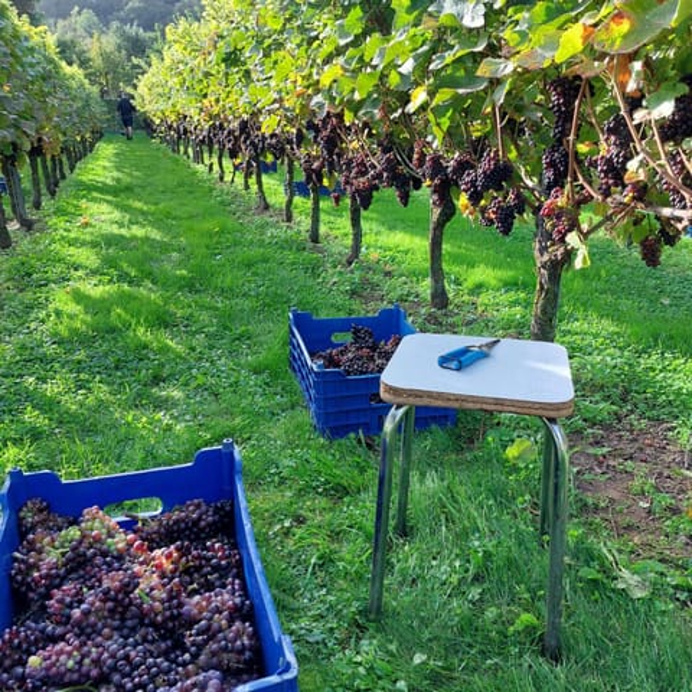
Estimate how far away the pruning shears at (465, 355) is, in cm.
200.0
